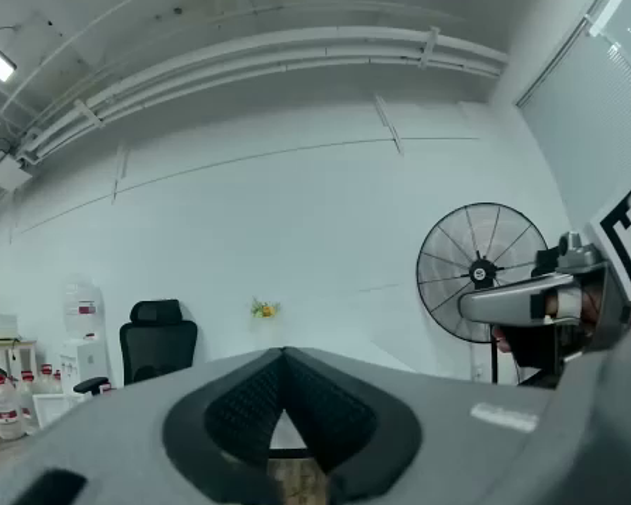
**Question:** Estimate, in the real 3D scene, the distance from the spot at pixel (238, 121) to the spot at pixel (180, 297).
**Answer:** 1.50 metres

**Question:** Tell me how far into the scene the spot at pixel (180, 297) sits, measured from the camera.
**Answer:** 1.24 metres

**Question:** Tell me how far into the scene the spot at pixel (369, 298) sits, measured from the camera.
**Answer:** 1.32 metres

**Question:** Distance from camera: which is greater, the spot at pixel (126, 296) or the spot at pixel (238, 121)?
**Answer:** The spot at pixel (238, 121)

**Question:** how far away is the spot at pixel (369, 298) from the spot at pixel (126, 296)
**Answer:** 1.76 metres

**Question:** what depth is the spot at pixel (428, 265) at
**Answer:** 1.34 metres

**Question:** The spot at pixel (411, 324) — depth?
**Answer:** 1.31 metres

